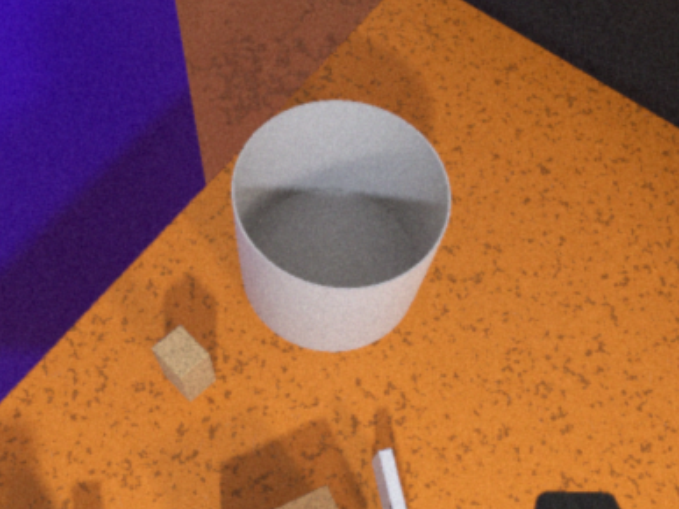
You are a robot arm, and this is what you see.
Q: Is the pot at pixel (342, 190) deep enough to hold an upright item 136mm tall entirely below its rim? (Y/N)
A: N
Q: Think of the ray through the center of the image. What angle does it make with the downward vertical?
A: 28 deg
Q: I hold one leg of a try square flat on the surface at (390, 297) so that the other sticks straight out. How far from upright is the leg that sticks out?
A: 89 deg
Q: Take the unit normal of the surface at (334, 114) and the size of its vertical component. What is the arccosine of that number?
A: 90 deg
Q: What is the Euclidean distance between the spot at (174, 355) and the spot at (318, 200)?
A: 165mm
